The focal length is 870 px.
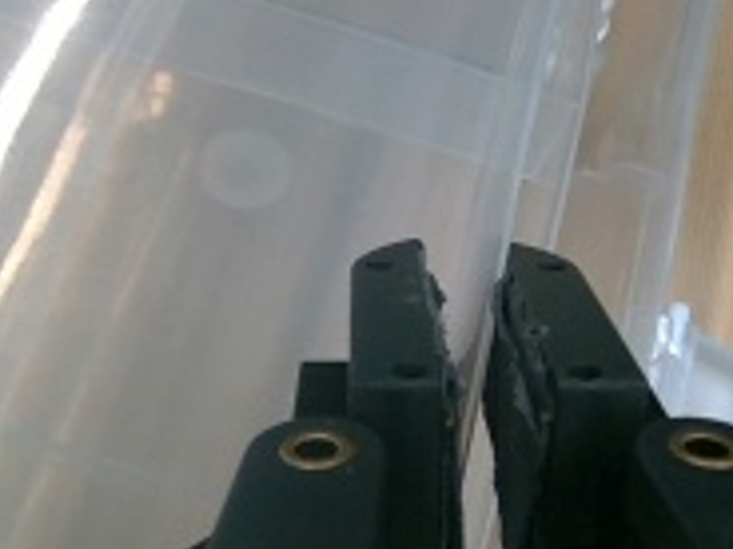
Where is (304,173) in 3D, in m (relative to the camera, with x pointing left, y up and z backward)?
(0.017, 0.029, -0.253)

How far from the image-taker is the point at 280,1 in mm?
271

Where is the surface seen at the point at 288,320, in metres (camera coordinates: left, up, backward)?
(0.021, -0.013, -0.234)

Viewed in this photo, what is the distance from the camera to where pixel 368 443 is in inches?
3.05

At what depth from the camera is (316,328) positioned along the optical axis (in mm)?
231

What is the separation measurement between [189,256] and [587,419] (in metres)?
0.17

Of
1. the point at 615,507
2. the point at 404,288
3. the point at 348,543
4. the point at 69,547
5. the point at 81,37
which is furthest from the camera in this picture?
the point at 81,37

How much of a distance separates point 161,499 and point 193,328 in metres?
0.05

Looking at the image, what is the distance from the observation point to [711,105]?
1.083 ft

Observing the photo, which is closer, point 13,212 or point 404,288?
point 404,288

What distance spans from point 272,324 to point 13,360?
6.9 centimetres

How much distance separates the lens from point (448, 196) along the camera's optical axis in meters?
0.25

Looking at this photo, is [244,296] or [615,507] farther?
[244,296]

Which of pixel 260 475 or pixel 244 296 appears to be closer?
pixel 260 475

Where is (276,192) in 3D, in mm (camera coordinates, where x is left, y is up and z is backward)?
(25, 23, -250)

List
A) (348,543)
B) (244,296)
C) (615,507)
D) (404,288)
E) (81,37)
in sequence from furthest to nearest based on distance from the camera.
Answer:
(81,37) > (244,296) > (404,288) > (615,507) > (348,543)

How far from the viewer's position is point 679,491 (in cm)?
6.9

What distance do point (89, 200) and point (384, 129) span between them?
86 millimetres

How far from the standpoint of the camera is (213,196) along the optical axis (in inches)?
9.80

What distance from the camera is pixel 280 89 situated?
0.857 feet

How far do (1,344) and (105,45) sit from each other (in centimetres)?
9.3

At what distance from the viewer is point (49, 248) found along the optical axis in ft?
0.79
